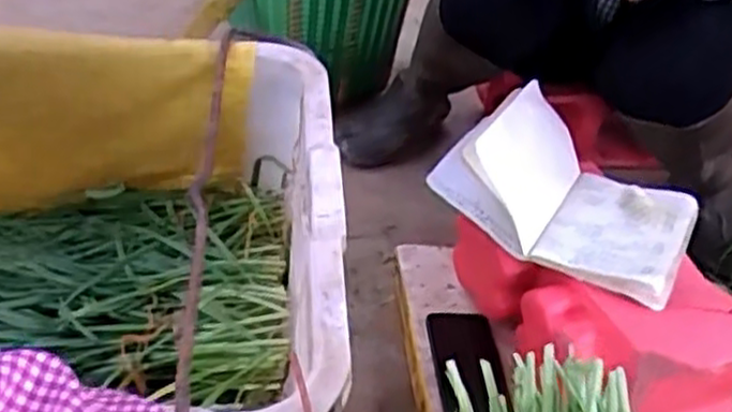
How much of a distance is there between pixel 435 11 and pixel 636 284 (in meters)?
0.48

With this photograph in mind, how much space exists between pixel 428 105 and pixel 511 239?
1.538 ft

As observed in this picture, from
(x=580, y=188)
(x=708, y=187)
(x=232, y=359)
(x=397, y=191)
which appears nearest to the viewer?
(x=232, y=359)

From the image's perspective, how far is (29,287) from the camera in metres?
0.77

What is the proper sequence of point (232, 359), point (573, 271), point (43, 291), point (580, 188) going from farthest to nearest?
point (580, 188) → point (573, 271) → point (43, 291) → point (232, 359)

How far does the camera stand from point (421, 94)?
1.26 metres

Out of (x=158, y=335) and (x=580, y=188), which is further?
(x=580, y=188)

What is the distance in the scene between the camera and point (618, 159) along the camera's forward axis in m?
1.34

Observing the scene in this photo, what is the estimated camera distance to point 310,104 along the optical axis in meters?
0.75

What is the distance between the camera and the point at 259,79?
0.79m

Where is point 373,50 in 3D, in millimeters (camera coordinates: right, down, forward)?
(13, -268, 1382)

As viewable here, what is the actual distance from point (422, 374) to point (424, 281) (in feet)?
0.49

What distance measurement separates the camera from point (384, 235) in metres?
1.16

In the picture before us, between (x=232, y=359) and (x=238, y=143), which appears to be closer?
(x=232, y=359)

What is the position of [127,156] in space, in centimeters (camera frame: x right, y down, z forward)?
(-25.3, -5.3, 84.5)

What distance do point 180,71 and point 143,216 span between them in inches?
6.42

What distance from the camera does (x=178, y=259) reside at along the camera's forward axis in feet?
2.56

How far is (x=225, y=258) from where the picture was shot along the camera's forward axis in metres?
0.78

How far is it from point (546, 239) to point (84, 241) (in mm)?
485

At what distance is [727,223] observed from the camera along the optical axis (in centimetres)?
116.4

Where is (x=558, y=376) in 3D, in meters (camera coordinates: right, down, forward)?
(0.091, 0.080, 0.380)

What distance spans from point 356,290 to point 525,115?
1.074 ft
